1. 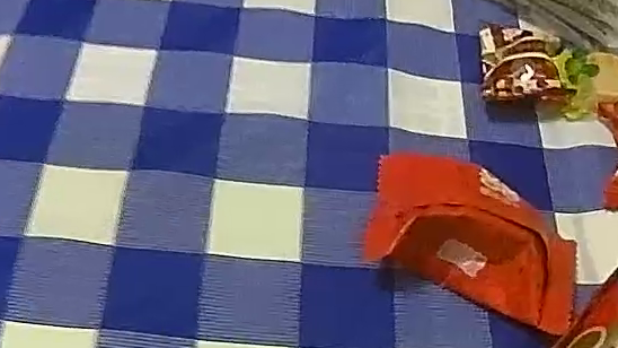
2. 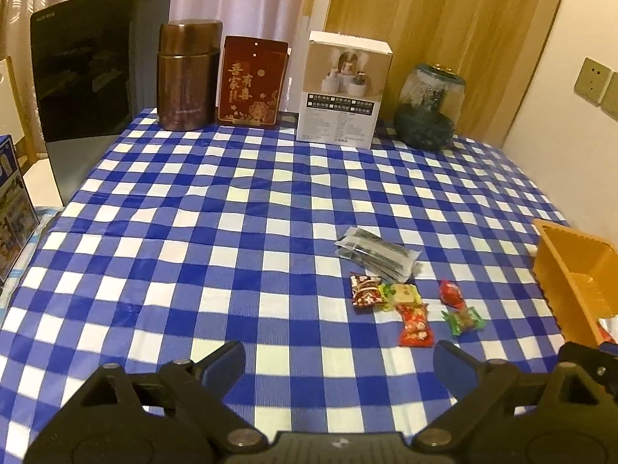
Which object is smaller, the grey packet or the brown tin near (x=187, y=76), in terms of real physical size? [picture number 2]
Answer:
The grey packet
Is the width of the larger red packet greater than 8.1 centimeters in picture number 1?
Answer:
No
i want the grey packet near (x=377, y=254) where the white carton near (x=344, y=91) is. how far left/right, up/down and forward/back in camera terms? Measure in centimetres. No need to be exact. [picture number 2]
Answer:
Left: 3 centimeters, up: 27 centimeters, forward: 14 centimeters
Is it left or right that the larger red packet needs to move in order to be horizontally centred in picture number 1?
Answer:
Left
